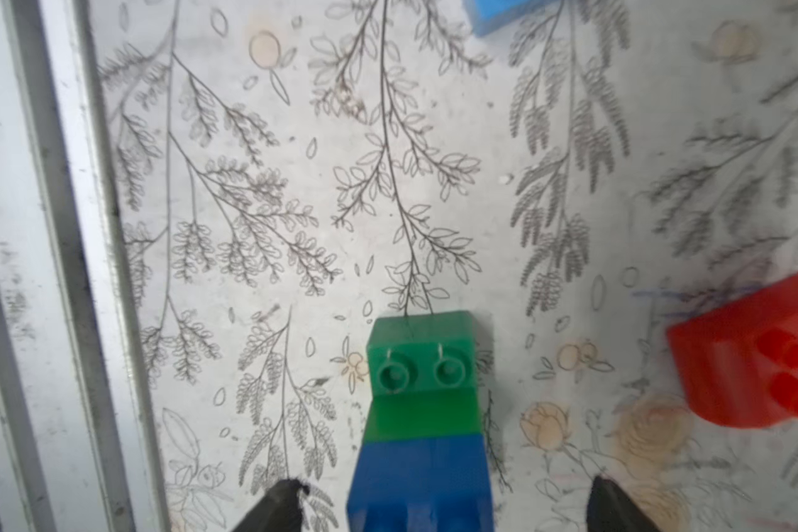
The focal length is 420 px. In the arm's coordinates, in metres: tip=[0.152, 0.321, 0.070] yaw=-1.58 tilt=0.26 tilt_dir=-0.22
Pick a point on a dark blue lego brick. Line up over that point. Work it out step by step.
Dark blue lego brick: pixel (422, 530)
Where the gripper would land: (446, 502)
Offset right in the image ≈ -0.005 m
Offset up in the image ≈ 0.000 m
Image right, in the arm's axes = (cos(yaw), sin(yaw)) = (cos(-1.58), sin(-1.58)) = (-0.009, -1.000)
Image up, in the arm's axes = (-sin(yaw), cos(yaw)) = (1.000, -0.009)
Move = offset right * image right + offset up * image up = -0.005 * (-0.009, -1.000) + 0.000 * (1.000, -0.009) = (0.000, 0.005) m
Goal = tip + move = (0.152, 0.321) + (0.000, 0.005) = (0.152, 0.326) m
Length of the move = sqrt(0.000^2 + 0.005^2) = 0.005 m
Lined up to begin with (within 0.02 m)? 0.005 < 0.02, so yes
